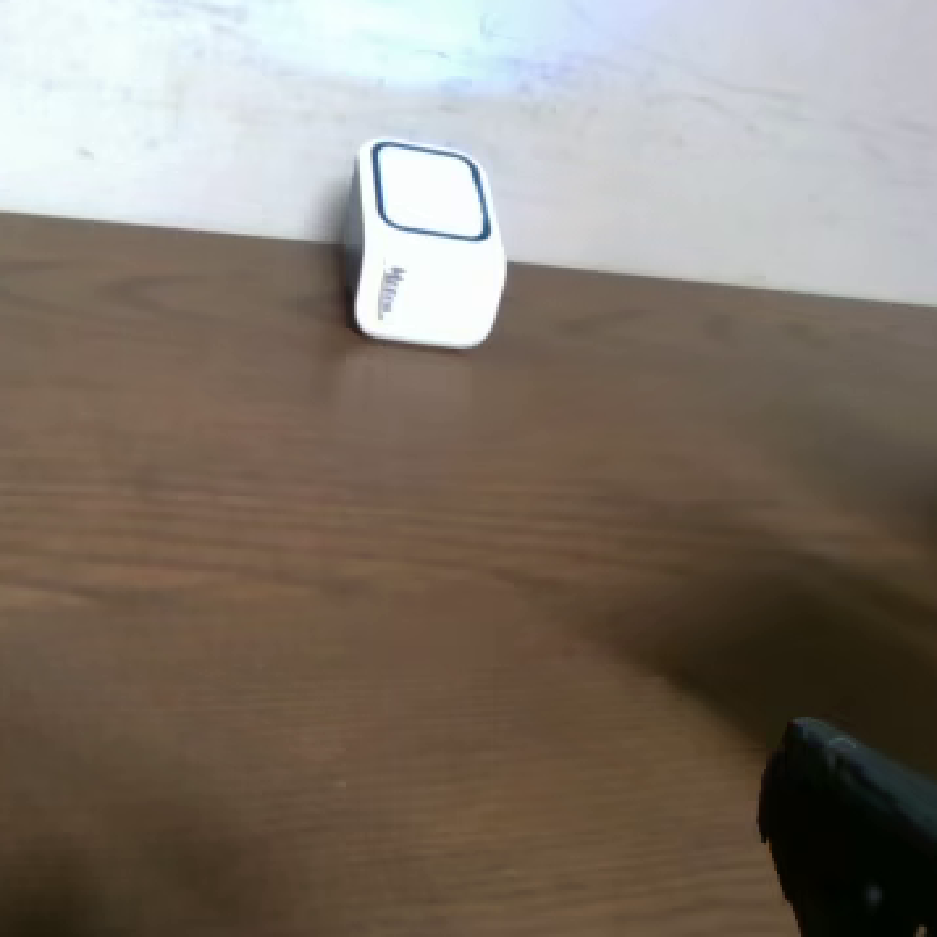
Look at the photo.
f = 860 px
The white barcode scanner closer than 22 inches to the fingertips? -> yes
